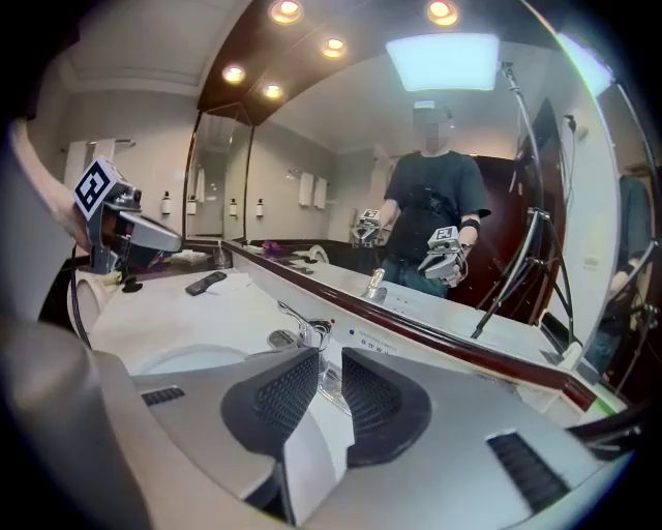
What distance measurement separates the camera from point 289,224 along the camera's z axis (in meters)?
1.659

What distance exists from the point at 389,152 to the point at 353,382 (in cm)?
220.3

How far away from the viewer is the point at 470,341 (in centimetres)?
18.0

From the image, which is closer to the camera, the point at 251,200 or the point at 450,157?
the point at 450,157

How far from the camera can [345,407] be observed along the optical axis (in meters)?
0.199

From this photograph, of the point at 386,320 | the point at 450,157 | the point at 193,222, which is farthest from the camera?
the point at 193,222

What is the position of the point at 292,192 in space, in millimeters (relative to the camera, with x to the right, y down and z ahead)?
(-436, -826, 1565)

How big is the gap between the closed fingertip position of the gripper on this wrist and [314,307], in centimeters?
28.1

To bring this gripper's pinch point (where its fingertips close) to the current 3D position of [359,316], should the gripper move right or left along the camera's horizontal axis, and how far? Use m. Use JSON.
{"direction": "right", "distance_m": 0.060}

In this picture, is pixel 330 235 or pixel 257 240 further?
pixel 330 235

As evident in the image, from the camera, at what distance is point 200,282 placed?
514 millimetres

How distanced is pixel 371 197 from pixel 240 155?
4.778 feet

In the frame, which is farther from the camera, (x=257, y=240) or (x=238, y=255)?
(x=257, y=240)

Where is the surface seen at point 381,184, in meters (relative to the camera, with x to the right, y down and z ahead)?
(0.606, -1.037, 1.758)

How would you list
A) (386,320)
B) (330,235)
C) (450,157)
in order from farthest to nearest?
(330,235), (450,157), (386,320)

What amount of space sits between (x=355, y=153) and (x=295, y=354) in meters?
2.251

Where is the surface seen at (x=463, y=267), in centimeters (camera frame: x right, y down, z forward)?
(37.5, -0.2, 36.7)

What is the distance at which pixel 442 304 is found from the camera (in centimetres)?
60.7

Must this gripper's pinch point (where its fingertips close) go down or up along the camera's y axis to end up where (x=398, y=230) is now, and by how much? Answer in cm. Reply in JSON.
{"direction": "up", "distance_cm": 26.0}

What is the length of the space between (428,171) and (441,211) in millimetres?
216

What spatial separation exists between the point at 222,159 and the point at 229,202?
640mm

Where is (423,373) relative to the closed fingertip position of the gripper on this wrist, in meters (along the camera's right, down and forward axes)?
(0.052, -0.001, -0.044)

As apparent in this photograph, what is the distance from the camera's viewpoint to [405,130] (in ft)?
4.404

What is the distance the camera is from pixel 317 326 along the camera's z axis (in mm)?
237

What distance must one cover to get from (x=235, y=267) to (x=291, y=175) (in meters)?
1.224

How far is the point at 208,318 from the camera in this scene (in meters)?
0.362

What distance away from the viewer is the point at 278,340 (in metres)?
0.336
